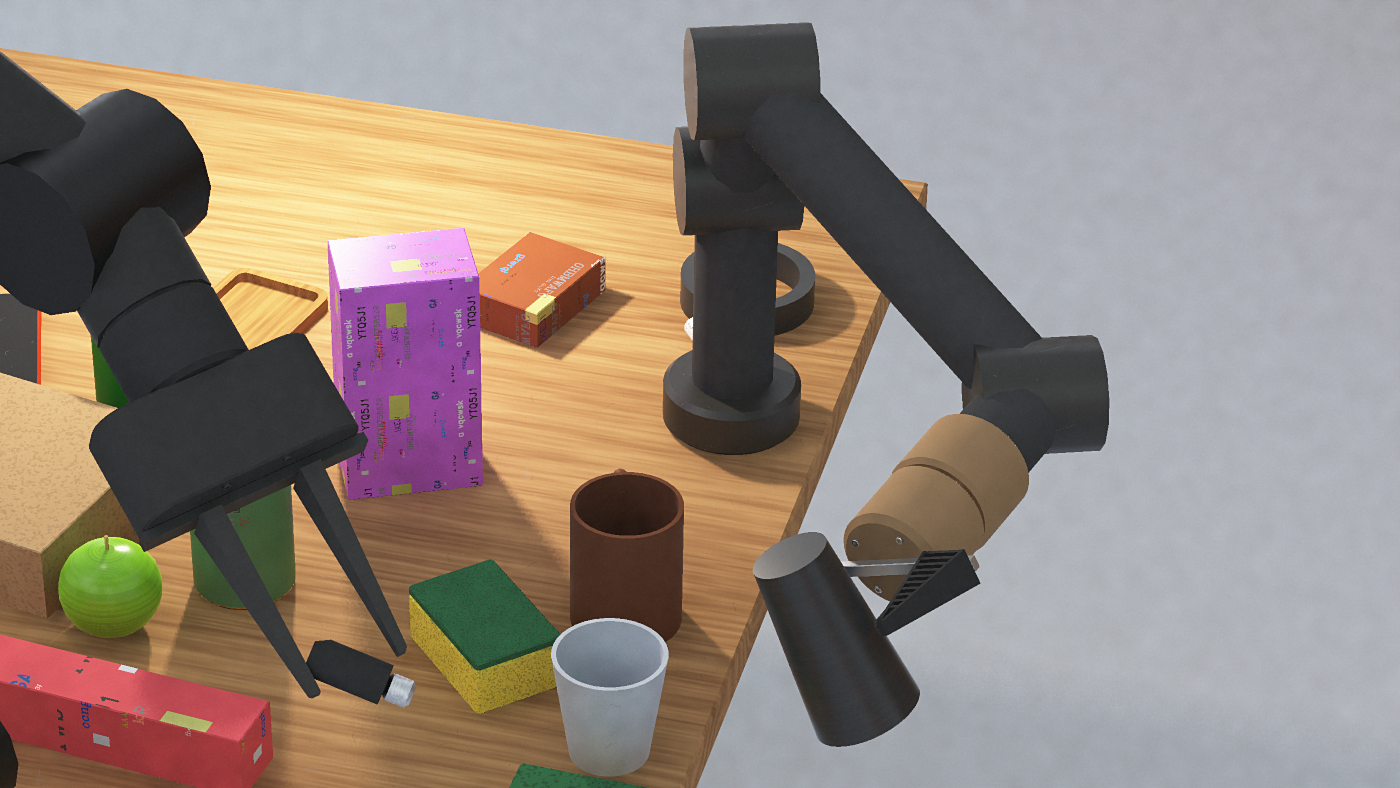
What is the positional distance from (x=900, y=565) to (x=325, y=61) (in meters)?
2.834

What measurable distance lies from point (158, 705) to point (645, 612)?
31.6 cm

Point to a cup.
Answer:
[833,643]

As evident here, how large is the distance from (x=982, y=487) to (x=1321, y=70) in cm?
283.5

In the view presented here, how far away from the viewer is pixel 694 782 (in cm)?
230.7

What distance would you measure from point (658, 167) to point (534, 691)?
65.8cm

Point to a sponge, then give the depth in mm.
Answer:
(483, 635), 2327 mm

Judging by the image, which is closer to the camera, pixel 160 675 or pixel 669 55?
pixel 160 675

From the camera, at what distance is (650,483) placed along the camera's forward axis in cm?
238.9

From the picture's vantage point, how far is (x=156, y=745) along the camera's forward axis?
2.256 meters

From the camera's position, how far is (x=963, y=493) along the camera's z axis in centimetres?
223.5

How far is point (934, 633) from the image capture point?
3.931m

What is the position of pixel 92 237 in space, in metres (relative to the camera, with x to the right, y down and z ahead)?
(-0.297, -0.076, 1.829)

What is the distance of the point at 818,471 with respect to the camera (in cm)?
258.2

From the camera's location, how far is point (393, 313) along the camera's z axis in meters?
2.438

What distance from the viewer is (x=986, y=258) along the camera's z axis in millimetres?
4552

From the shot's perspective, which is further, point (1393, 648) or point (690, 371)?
point (1393, 648)

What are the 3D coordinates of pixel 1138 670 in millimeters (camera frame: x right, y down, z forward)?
(455, 287, 3886)

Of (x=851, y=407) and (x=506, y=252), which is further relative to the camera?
(x=851, y=407)
